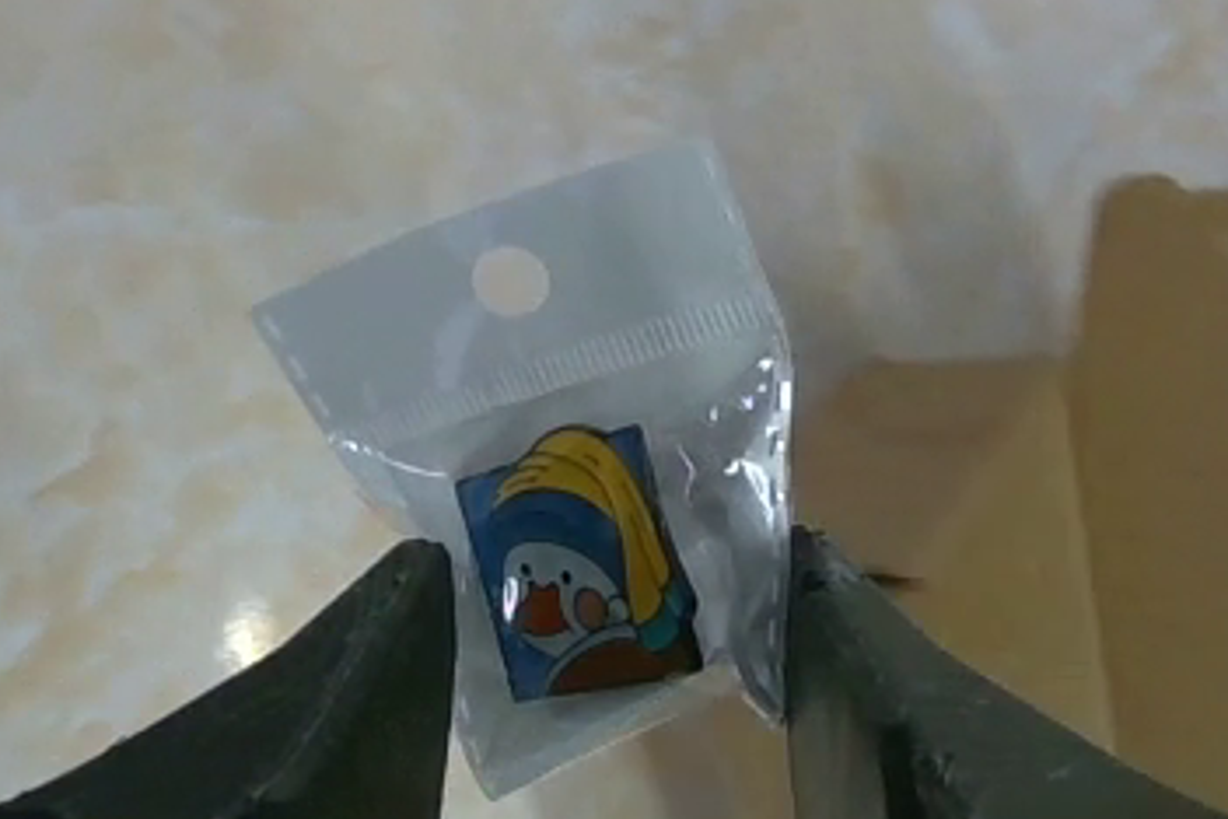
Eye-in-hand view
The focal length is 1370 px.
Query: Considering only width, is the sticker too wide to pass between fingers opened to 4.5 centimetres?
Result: No.
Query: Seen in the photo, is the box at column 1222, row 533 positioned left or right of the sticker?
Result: Right.
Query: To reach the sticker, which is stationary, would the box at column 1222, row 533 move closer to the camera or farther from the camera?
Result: Closer.
